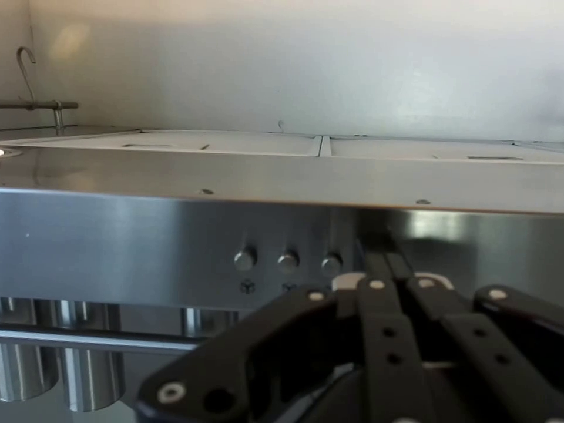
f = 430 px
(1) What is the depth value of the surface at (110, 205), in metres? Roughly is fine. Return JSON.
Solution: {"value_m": 0.18}
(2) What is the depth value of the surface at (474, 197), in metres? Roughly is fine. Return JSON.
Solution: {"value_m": 0.18}
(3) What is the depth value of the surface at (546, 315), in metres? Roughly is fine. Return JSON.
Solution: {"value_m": 0.11}
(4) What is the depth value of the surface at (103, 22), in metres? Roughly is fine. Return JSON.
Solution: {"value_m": 0.64}
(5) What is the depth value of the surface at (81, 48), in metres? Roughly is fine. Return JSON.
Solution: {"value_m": 0.65}
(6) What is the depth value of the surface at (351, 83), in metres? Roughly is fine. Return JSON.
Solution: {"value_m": 0.62}
